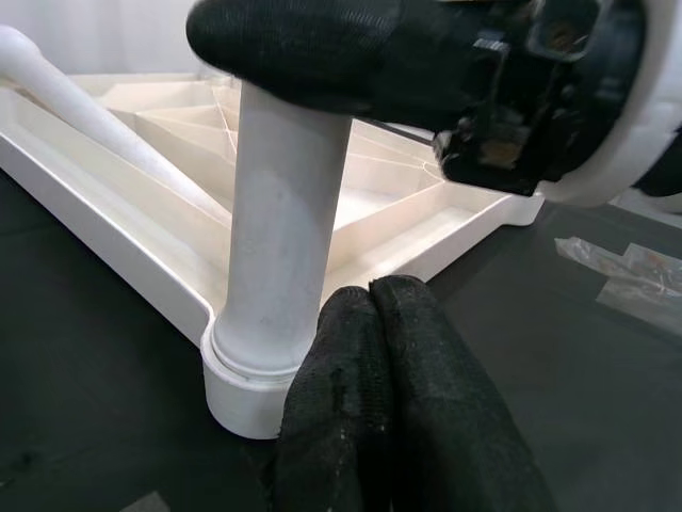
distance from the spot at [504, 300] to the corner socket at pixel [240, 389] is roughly 9 in
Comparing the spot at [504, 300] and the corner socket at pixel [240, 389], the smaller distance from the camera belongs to the corner socket at pixel [240, 389].
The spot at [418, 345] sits 3 in from the camera.
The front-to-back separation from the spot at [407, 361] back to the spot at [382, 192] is 13 in.
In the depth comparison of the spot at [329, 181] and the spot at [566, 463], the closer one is the spot at [329, 181].
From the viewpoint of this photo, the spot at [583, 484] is 7 in away.
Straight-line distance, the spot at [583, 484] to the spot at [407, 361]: 7 in.
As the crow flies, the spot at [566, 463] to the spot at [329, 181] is 7 in.
